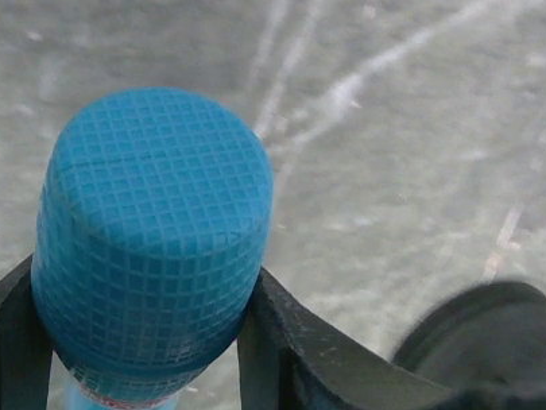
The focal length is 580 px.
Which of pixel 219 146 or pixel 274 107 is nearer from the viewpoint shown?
pixel 219 146

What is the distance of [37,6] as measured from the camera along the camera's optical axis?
17.0 centimetres

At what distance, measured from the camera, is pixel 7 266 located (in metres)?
0.204

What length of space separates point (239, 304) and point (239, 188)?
2.5 centimetres

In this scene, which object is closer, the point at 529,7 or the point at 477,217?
the point at 529,7

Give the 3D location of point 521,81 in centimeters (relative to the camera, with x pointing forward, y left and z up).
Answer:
(26.6, -10.3, 5.3)

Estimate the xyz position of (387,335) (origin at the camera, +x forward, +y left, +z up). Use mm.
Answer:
(307, -56, -65)

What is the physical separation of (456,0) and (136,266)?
0.636 ft

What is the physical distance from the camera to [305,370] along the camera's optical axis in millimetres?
80

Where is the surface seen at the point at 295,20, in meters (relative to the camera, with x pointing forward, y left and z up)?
(0.210, -0.007, 0.065)

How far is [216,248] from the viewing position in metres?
0.087

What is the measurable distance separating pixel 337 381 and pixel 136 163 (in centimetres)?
4.3

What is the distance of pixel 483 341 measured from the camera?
321 millimetres

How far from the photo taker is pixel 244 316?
117 mm

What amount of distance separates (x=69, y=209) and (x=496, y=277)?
0.912 ft

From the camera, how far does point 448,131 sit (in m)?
0.262

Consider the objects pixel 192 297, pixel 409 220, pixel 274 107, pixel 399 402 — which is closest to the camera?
pixel 399 402

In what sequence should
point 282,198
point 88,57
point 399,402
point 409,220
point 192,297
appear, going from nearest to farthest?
point 399,402 → point 192,297 → point 88,57 → point 282,198 → point 409,220

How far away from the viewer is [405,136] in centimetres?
25.4

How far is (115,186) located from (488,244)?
25.5cm

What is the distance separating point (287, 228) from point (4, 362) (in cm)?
17.1

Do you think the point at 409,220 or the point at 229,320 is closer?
the point at 229,320

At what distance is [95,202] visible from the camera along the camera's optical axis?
0.273 feet
